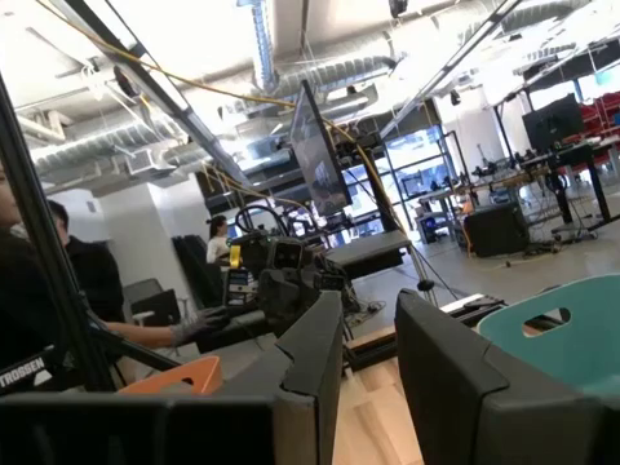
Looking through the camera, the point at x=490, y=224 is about 4.74 metres away.
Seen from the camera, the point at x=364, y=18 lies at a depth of 4.44 metres.
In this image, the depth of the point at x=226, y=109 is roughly 4.87 metres.
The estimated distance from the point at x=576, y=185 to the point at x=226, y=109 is 4.15 metres.
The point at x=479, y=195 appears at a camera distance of 5.40 metres.
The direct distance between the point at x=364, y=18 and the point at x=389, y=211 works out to 3.64 metres.
